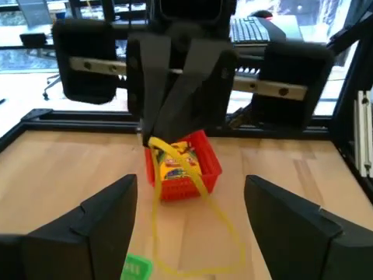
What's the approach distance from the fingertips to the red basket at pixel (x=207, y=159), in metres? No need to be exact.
0.30 m or so.
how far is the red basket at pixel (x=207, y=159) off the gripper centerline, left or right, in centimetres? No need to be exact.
Should be 6 cm to the right.
